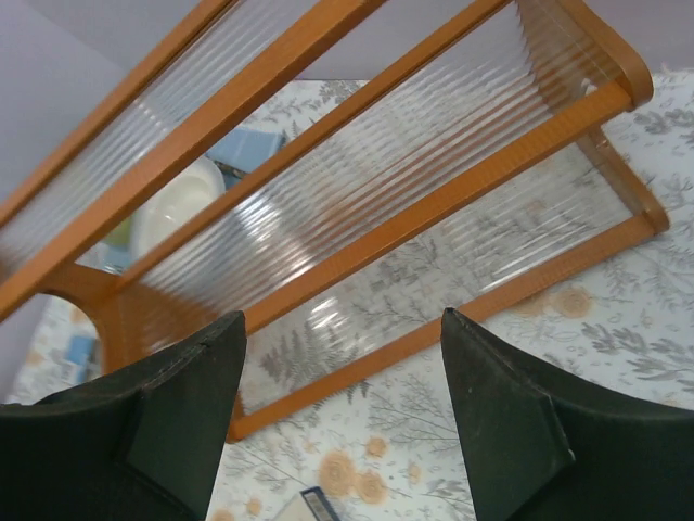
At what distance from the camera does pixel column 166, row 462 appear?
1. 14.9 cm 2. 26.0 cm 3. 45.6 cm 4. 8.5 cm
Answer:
4
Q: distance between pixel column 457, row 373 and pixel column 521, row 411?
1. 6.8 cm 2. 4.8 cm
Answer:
2
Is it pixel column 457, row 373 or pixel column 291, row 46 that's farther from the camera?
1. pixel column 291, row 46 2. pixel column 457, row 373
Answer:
1
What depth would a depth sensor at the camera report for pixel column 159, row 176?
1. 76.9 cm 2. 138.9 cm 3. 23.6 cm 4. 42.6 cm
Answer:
3
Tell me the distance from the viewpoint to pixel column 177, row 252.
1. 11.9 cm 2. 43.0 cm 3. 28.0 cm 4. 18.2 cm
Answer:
2
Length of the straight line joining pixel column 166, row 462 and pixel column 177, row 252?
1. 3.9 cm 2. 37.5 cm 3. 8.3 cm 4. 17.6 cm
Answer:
2
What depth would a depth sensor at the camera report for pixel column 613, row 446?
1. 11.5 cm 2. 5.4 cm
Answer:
2
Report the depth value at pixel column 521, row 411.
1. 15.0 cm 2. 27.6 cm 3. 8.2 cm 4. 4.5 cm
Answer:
3
